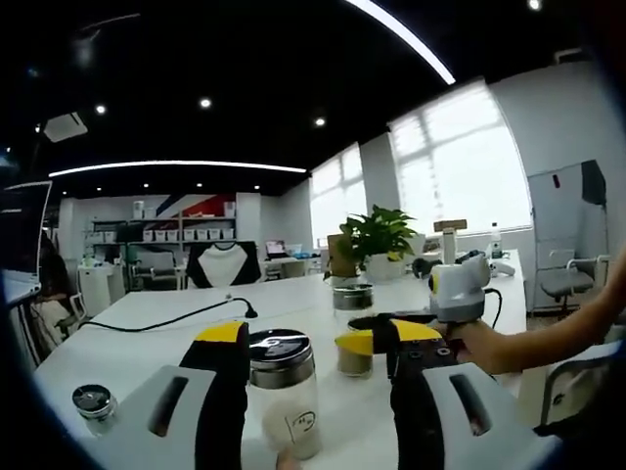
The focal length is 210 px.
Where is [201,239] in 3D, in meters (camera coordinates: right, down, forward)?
(-2.893, 0.173, 4.455)

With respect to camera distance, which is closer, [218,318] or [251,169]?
[218,318]

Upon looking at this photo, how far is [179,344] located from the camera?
1.007ft

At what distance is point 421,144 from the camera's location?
232.6 centimetres

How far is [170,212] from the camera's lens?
426.6 cm

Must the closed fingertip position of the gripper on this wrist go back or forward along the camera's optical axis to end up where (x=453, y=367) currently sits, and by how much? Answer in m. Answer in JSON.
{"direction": "back", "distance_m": 0.076}

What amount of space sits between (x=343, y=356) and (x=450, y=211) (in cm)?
241.8

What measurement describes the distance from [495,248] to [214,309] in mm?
1258

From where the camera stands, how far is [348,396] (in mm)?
192

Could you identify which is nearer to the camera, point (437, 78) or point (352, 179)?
point (437, 78)

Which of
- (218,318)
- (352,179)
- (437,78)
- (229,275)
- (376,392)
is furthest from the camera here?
(352,179)

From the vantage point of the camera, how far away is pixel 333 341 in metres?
0.362

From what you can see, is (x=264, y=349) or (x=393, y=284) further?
(x=393, y=284)

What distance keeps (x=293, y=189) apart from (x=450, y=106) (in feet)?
14.195

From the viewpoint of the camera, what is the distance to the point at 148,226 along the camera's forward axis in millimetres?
3790

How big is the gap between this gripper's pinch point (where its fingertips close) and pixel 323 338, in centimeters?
30.5

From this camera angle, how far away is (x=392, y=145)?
2.716 metres

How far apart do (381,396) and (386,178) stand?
9.746ft

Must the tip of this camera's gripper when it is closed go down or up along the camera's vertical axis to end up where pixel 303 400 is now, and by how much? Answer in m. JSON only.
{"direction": "down", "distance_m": 0.063}

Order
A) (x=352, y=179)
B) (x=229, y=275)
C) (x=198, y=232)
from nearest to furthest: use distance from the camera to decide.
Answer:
(x=229, y=275) → (x=352, y=179) → (x=198, y=232)

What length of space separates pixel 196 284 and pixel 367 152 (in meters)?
3.050

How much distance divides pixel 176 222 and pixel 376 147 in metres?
4.797

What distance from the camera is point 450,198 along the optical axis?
205.1 centimetres

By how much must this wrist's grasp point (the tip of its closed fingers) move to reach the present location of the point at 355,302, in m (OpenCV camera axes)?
(0.047, 0.036, 0.119)

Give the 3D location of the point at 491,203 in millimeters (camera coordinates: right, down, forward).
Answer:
(1836, -311, 1606)

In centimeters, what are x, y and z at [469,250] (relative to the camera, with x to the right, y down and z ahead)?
(164.5, 19.5, 180.3)

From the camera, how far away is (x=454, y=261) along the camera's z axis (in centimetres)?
91.8
